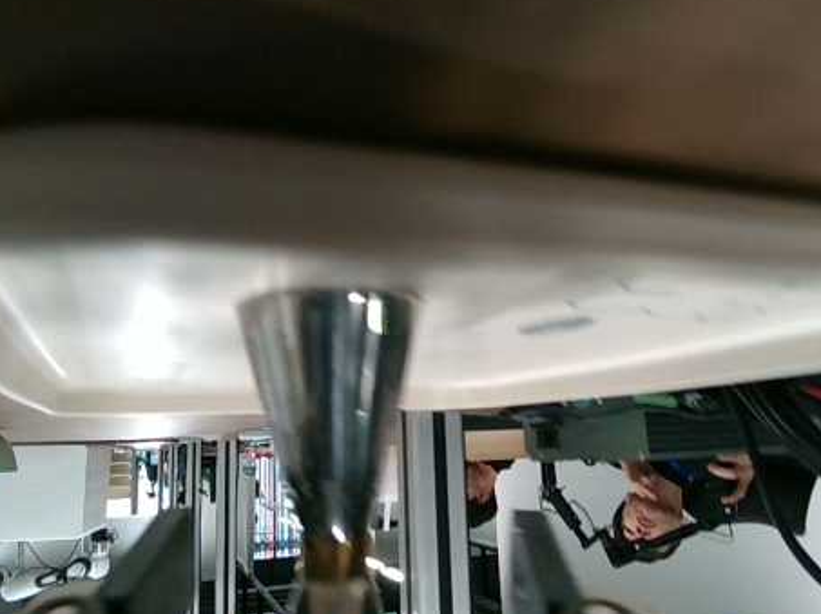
Input: To line the tool tip up with the jigger at (327, 383), do you move up or down in the image?
Output: up
Input: How much do the fingers need to go left or right to get in line with the jigger at (327, 383)?
Output: 3 millimeters to the left
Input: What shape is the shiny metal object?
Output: Tapered, like a cone
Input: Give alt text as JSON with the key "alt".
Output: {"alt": "Upside-down wrist camera view of a shiny metal cup by a pale tray, with people and lab equipment in the background"}
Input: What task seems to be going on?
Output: Handling a shiny metal cup over a tray
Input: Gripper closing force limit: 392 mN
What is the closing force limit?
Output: 392 mN
